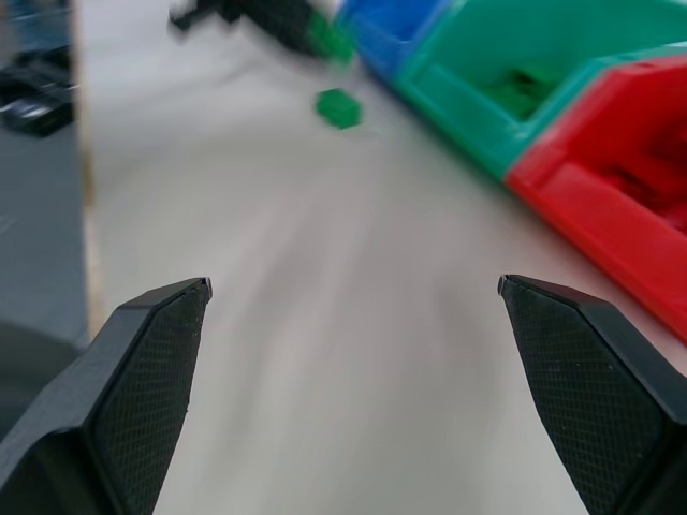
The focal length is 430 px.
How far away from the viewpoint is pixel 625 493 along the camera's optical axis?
6.1 centimetres

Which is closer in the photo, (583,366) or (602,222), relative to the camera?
(583,366)

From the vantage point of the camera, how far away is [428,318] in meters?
0.184

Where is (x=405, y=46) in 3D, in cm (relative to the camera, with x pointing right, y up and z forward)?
(4.6, 14.4, 28.8)

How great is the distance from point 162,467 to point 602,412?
7.3 centimetres

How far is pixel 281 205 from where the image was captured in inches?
9.50

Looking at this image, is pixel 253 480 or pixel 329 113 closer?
pixel 253 480

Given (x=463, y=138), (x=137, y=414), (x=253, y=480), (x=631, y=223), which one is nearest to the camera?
(x=137, y=414)

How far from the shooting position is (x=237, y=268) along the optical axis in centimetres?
20.6

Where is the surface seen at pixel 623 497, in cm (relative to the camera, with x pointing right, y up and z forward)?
(4.2, -3.6, 6.2)

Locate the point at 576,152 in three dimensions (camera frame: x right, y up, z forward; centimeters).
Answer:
(12.1, 5.3, 21.3)

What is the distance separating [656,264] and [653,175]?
68mm

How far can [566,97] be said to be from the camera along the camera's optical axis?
0.684 ft

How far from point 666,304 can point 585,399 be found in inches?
5.28

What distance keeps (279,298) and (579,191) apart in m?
0.149

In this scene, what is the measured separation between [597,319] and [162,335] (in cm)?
7.4

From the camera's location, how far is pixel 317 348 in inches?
6.90

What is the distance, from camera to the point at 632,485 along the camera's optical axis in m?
0.060

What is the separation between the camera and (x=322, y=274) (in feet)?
0.671

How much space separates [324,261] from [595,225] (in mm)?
126

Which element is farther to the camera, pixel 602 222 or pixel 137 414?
pixel 602 222

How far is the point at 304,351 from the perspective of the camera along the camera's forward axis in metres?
0.174

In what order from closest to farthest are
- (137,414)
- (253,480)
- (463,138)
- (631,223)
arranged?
(137,414) → (253,480) → (631,223) → (463,138)
